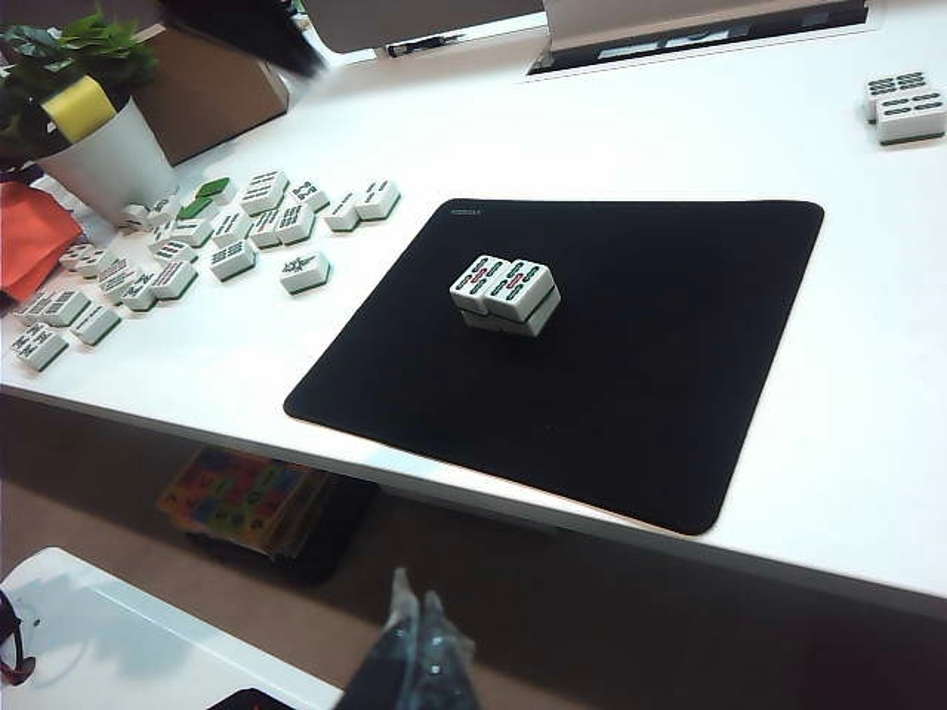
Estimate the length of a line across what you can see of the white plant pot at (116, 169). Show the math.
Real size ~ 13.1 cm
Edge pixels: (76, 196), (156, 143)
Apparent size = sqrt((156 - 76)**2 + (196 - 143)**2) = 96 px
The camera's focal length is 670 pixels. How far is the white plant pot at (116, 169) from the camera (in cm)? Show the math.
Distance = focal length * real size / apparent size = 670 * 13.1 / 96 = 91.4 cm
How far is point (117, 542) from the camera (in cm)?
169.4
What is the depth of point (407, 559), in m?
1.36
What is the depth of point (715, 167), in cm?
58.4
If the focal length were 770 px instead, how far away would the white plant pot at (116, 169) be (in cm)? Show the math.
Distance = focal length * real size / apparent size = 770 * 13.1 / 96 = 105.1 cm
